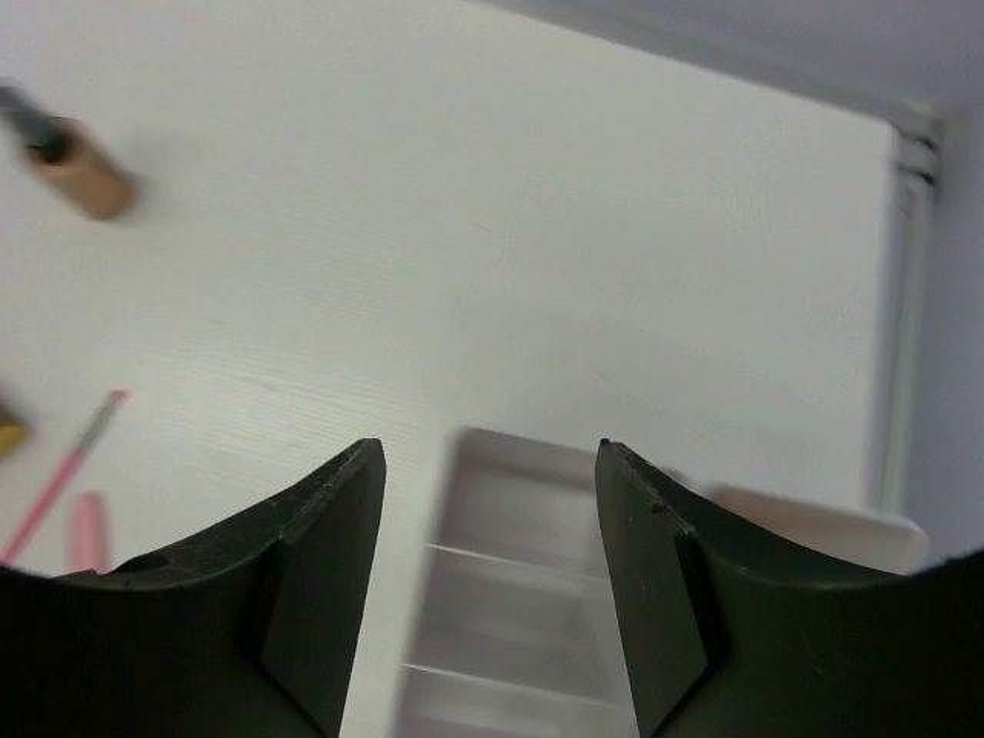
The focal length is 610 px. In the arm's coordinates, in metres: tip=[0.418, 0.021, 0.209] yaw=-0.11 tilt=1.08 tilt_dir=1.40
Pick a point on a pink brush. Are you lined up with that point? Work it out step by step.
Pink brush: pixel (69, 465)
Going straight down, the gripper lands at: (450, 482)
Error right in the picture ~ -0.210 m
Error up in the picture ~ 0.008 m
Picture right, in the arm's axes = (cos(yaw), sin(yaw)) = (cos(-0.11), sin(-0.11)) = (0.994, -0.110)
Picture up, in the arm's axes = (-sin(yaw), cos(yaw)) = (0.110, 0.994)
Move = error right * picture right + error up * picture up = -0.210 * (0.994, -0.110) + 0.008 * (0.110, 0.994) = (-0.208, 0.031) m
Goal = tip + move = (0.418, 0.021) + (-0.208, 0.031) = (0.210, 0.052) m
Distance to move = sqrt((-0.208)**2 + 0.031**2) = 0.210 m
Lined up (within 0.02 m)? 0.210 >= 0.02, so no
